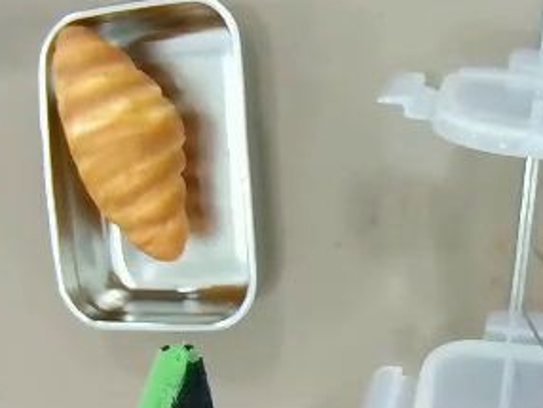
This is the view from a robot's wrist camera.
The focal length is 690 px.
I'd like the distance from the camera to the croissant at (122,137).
~39.0 cm
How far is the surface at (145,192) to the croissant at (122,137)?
~3.5 cm
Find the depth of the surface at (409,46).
~39.8 cm
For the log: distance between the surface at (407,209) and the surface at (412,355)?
~9.0 cm
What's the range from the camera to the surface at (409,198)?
~40.3 cm
